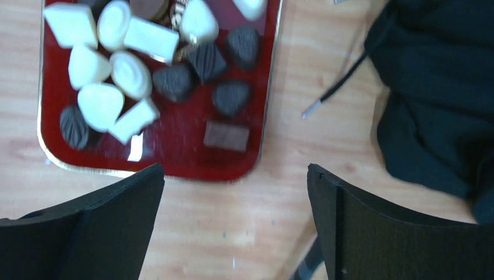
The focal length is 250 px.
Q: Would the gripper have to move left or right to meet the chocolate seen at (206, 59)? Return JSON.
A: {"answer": "left"}
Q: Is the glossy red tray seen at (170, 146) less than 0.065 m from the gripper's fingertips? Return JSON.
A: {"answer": false}
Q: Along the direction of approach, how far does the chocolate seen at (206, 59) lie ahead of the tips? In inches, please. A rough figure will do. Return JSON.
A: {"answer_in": 3}
